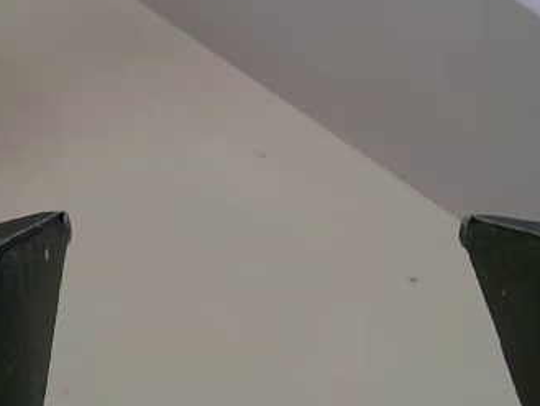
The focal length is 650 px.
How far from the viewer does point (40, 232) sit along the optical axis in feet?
0.286

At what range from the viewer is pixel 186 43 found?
451 mm

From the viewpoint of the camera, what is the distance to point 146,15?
1.480 feet

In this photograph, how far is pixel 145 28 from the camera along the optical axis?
0.441m

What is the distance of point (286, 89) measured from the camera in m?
0.471

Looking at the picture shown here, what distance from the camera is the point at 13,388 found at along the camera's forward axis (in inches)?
2.99

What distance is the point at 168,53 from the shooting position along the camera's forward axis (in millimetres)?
436
